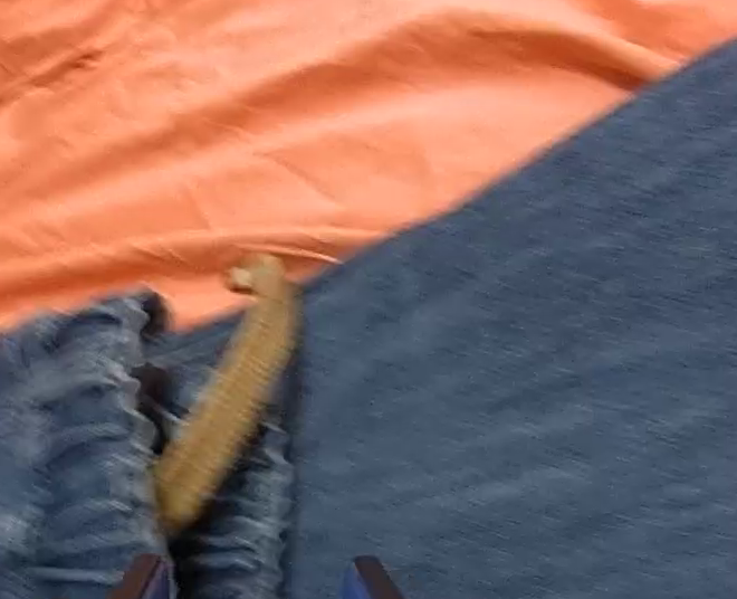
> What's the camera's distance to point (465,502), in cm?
21.3
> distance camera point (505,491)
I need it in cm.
20.8
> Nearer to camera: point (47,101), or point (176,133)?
point (176,133)
